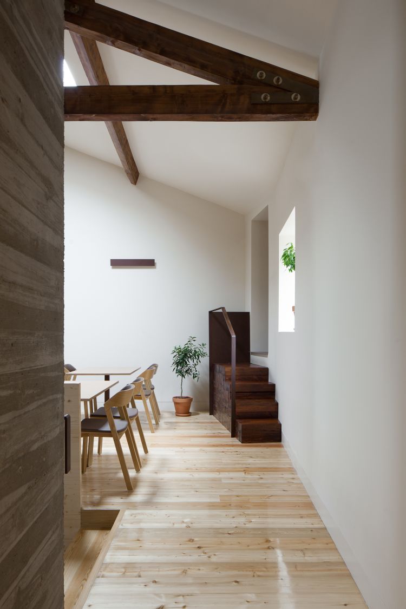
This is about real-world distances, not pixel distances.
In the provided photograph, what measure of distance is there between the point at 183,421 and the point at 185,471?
2353 millimetres

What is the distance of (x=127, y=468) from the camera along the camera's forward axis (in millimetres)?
4168

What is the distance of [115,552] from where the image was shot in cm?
269

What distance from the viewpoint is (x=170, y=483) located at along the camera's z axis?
3908mm

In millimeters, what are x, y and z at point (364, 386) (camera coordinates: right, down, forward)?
(753, 382, 2277)

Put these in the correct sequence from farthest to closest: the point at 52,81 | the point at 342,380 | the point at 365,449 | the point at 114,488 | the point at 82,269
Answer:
1. the point at 82,269
2. the point at 114,488
3. the point at 342,380
4. the point at 365,449
5. the point at 52,81

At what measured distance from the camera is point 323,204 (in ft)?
10.5

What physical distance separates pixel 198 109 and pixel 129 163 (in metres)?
3.22

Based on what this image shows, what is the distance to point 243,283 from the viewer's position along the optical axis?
25.4 ft

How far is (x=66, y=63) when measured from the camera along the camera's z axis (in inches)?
192

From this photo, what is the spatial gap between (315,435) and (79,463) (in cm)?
166

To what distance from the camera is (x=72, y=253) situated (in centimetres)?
751

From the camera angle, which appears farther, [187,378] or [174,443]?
[187,378]

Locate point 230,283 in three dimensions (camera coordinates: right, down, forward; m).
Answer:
(0.43, -0.32, 7.67)

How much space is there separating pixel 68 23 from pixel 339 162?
2071 millimetres

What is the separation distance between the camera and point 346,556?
100 inches

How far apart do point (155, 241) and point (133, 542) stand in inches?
209

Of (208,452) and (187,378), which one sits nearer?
(208,452)

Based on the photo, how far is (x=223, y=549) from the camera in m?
2.75

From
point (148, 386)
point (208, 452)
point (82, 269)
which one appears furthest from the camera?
point (82, 269)

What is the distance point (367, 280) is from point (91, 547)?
230cm

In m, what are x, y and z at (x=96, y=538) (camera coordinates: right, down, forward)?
(-0.68, 1.50, 3.12)

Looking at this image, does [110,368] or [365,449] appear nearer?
[365,449]
